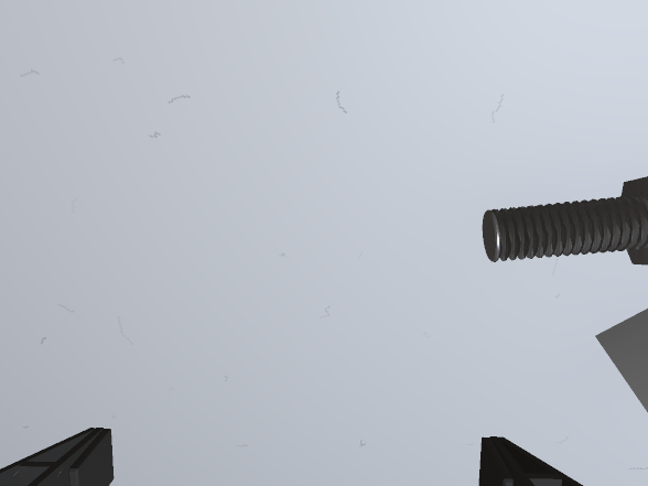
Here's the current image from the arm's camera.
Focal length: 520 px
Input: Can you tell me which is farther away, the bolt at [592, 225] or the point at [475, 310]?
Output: Farther: the point at [475, 310]
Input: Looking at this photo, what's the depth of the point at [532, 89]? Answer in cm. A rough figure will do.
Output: Somewhere near 14 centimetres.
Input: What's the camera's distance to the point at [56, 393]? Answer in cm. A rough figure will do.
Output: Looks like 20 centimetres.
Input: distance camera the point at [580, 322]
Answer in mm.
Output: Roughly 183 millimetres from the viewpoint.
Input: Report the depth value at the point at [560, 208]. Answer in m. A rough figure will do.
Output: Approximately 0.15 metres.
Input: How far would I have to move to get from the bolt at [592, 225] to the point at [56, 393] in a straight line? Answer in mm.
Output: About 199 millimetres.
